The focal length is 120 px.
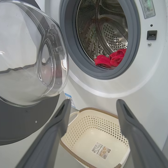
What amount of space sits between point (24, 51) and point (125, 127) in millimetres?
270

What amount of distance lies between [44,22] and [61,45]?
3.44 inches

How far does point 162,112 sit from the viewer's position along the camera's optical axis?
0.337 metres

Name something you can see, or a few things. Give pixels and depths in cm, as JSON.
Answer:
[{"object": "basket", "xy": [90, 126], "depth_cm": 62.0}, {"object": "clothes", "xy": [111, 60], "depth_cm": 49.5}]

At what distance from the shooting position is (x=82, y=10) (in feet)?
1.754

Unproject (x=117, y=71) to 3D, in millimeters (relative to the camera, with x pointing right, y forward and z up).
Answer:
(117, 405, 45)

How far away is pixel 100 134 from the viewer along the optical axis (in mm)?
591

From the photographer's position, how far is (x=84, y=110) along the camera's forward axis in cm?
58.1

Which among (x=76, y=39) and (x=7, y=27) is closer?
(x=7, y=27)

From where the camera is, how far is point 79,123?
0.584m

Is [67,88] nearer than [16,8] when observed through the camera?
No

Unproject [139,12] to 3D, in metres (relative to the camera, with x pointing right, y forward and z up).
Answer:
(0.134, 0.283, 0.175)

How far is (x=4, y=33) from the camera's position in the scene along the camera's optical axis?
24.4cm

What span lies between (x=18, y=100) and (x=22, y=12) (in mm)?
208

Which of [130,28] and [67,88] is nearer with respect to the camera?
[130,28]

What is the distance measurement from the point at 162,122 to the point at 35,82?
0.405m

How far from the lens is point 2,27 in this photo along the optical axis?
0.243 meters

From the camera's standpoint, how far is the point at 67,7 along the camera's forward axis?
43.7 centimetres
